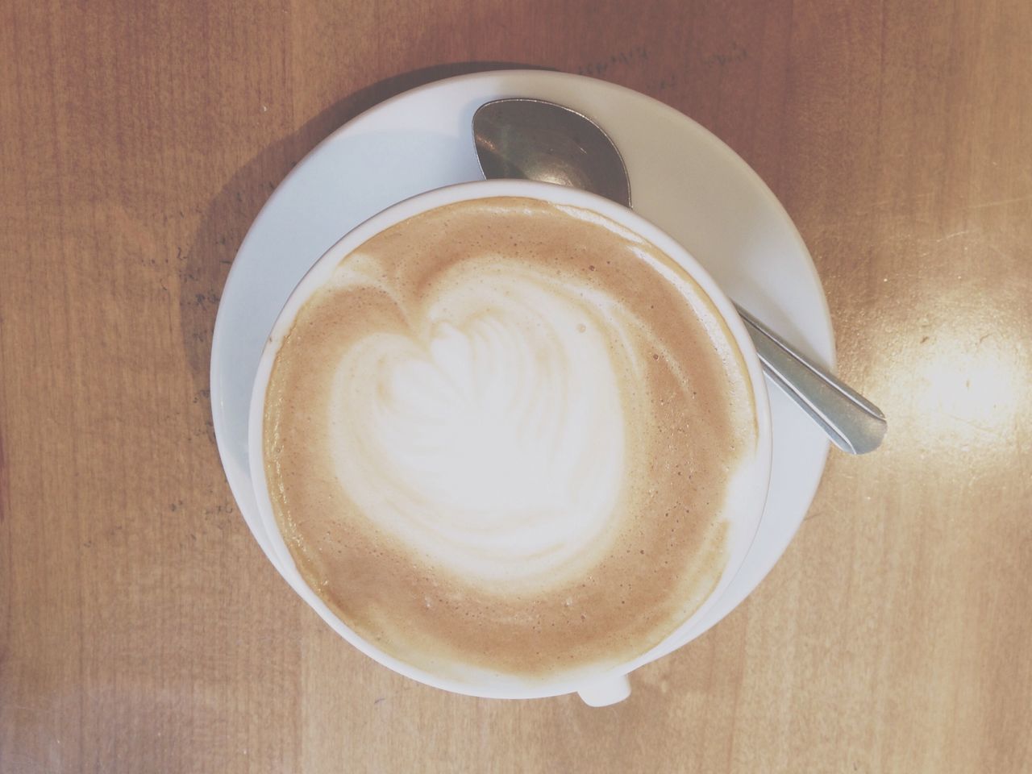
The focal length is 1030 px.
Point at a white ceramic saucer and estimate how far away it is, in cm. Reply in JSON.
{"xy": [444, 158], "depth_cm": 25.2}
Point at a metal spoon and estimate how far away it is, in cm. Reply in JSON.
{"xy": [606, 176], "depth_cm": 25.3}
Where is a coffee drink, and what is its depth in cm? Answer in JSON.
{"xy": [507, 441], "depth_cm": 23.6}
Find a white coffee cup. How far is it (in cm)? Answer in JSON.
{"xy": [736, 507], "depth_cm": 23.3}
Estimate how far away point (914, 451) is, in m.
0.29
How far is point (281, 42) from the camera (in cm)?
27.4
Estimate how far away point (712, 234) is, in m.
0.25
